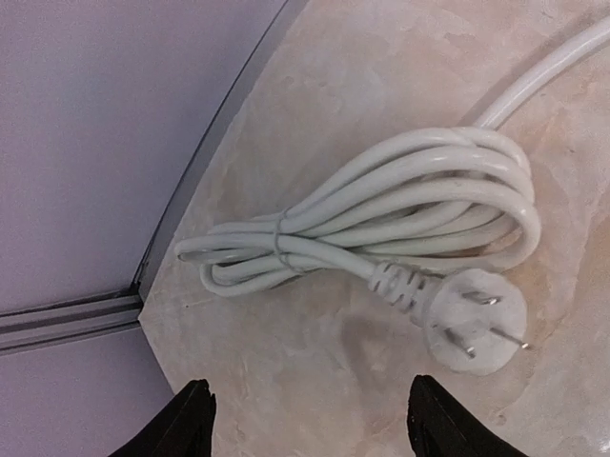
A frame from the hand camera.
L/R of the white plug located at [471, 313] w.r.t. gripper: right
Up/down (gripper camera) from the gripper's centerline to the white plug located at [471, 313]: up
